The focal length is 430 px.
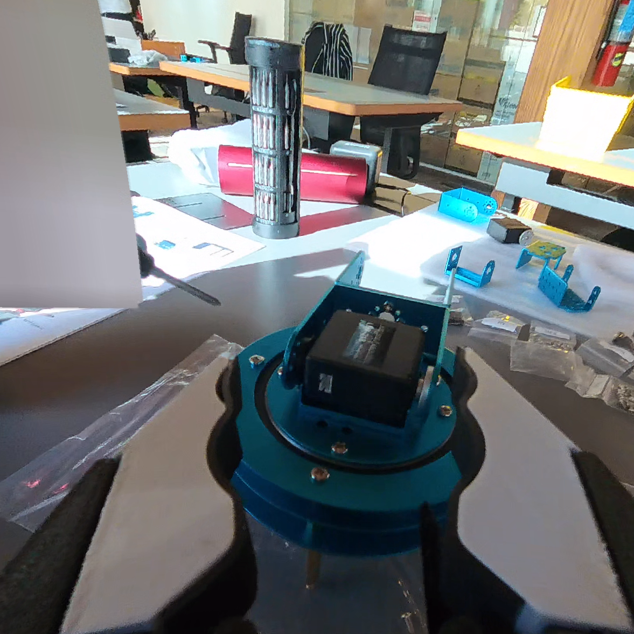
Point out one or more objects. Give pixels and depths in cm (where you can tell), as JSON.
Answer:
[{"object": "blue bracket", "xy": [353, 277]}, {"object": "black servo block", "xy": [362, 370], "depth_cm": 15.0}, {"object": "red tube", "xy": [322, 177], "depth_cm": 63.9}, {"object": "black bit-holder cylinder", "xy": [275, 141], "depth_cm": 49.0}, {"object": "grey table", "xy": [3, 415], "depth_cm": 26.4}]

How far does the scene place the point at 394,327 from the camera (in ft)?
0.567

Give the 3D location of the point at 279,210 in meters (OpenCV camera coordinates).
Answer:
(-0.038, -0.111, 0.523)

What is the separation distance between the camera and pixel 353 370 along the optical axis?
15.0 cm

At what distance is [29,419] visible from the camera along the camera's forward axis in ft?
0.856

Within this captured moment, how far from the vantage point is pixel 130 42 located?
9.586 ft

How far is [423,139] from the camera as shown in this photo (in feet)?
14.963

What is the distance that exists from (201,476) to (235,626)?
1.28 inches

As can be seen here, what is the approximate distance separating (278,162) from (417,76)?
2.345 metres

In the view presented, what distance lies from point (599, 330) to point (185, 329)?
365 millimetres

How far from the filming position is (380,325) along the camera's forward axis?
0.569ft

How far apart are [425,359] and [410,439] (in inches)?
1.68

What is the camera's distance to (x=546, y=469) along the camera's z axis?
0.078 metres

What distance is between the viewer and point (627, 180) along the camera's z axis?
107.8 centimetres

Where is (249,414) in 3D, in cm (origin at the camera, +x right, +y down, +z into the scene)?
(-2.5, 3.8, 16.2)
